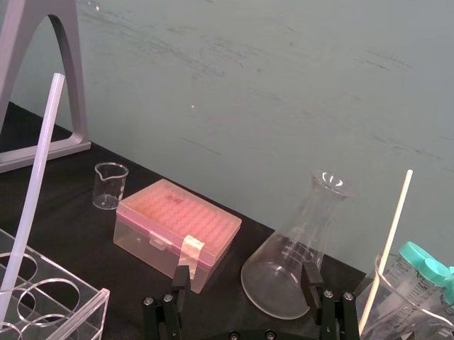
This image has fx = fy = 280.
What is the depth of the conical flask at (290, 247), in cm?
28.7
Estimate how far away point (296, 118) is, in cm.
62.3
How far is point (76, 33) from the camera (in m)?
0.356
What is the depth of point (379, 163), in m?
0.596
